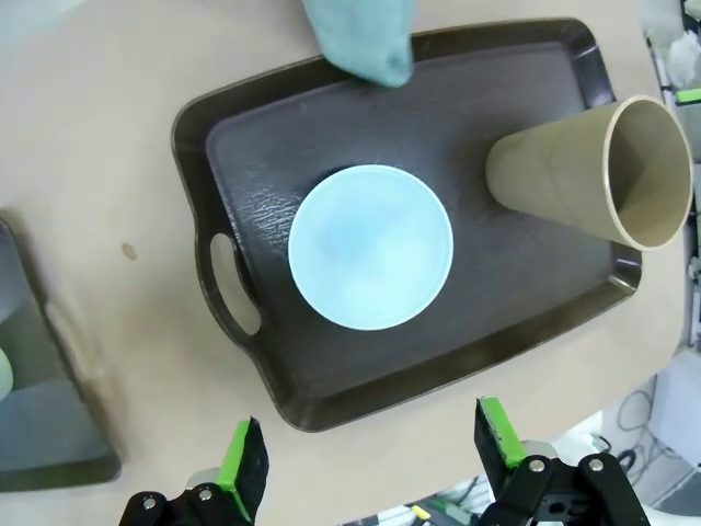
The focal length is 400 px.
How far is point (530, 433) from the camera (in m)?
0.434
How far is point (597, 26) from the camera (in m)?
0.326
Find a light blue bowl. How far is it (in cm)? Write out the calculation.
Position in the image: (371, 264)
Edge pixels: (370, 164), (370, 330)
Apparent size = 330 - 164 = 166 px
Physical size: about 11.7 cm
Distance from the camera = focal length * physical size / apparent size = 400 * 11.7 / 166 = 28.2 cm
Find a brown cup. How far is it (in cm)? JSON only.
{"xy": [581, 181], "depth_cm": 19.3}
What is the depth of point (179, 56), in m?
0.265
